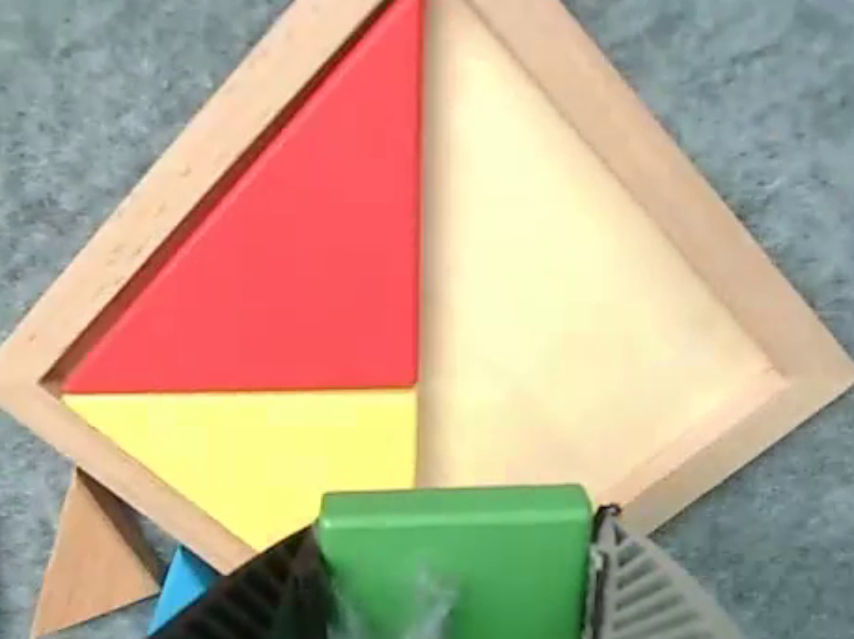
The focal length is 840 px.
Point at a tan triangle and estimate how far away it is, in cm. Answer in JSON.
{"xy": [97, 559], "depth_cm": 17.7}
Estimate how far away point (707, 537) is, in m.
0.185
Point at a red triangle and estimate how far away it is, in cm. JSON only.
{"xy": [295, 259], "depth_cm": 14.6}
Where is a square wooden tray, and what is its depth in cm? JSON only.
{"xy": [664, 192], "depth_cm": 14.3}
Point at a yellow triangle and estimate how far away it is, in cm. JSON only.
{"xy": [258, 455], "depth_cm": 16.4}
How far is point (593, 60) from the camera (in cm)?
13.4
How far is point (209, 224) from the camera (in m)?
0.144
